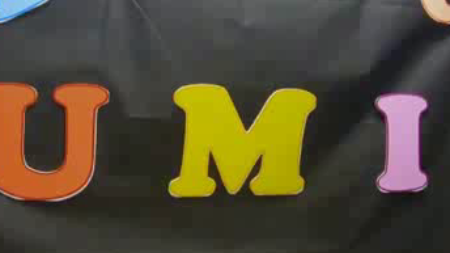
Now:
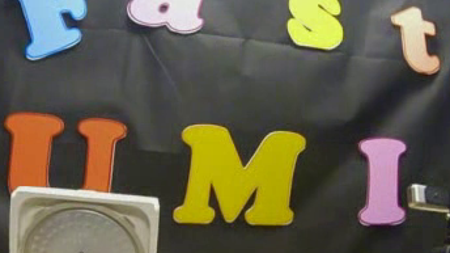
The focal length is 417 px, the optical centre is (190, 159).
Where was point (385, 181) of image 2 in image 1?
[405, 142]
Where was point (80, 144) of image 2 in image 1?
[57, 114]
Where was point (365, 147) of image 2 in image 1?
[382, 104]
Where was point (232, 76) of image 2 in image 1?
[229, 28]
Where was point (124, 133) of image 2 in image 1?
[107, 98]
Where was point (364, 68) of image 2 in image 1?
[378, 17]
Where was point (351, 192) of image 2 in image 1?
[368, 155]
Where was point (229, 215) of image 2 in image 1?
[232, 186]
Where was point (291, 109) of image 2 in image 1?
[298, 63]
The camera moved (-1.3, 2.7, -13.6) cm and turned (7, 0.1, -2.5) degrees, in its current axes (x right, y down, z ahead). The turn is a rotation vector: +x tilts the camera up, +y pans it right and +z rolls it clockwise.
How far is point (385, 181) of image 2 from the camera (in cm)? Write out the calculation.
In image 1: (405, 142)
Lens distortion: too large to triangulate
Depth ≈ 107.0 cm
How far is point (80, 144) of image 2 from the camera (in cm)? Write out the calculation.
In image 1: (57, 114)
Lens distortion: too large to triangulate
Depth ≈ 103.6 cm
